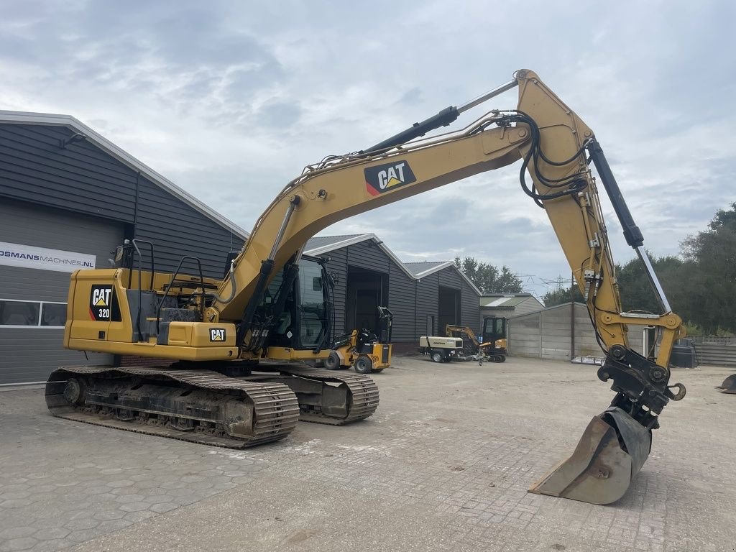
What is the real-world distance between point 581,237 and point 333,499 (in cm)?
378

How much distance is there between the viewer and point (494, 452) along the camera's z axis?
7133 millimetres

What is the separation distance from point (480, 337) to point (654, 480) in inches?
1020

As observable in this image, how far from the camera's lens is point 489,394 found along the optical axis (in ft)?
45.4

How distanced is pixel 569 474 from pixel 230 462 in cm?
354

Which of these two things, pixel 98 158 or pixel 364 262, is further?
pixel 364 262

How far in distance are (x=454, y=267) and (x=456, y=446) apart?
87.7 ft

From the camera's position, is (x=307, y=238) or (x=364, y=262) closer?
(x=307, y=238)

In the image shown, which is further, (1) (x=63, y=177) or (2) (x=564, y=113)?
(1) (x=63, y=177)

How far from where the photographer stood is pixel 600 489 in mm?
5105

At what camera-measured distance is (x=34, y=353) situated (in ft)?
36.6

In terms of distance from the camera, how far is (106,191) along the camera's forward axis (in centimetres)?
1195

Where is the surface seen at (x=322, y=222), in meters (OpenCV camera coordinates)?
(-0.64, -0.75, 7.79)

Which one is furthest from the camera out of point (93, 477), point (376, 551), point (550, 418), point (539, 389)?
point (539, 389)

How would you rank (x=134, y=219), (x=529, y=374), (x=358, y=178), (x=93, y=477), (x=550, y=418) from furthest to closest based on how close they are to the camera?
(x=529, y=374), (x=134, y=219), (x=550, y=418), (x=358, y=178), (x=93, y=477)

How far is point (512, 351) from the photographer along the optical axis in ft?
113

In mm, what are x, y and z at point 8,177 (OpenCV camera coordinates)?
(-6648, -1826, 10312)

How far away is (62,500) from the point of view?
4781 mm

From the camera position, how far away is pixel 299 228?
25.7ft

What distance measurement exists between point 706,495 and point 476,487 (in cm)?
231

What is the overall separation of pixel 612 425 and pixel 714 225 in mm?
46359

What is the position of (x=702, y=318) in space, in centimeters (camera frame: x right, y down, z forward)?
(2181, 274, 3638)

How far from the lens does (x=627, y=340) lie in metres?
5.70
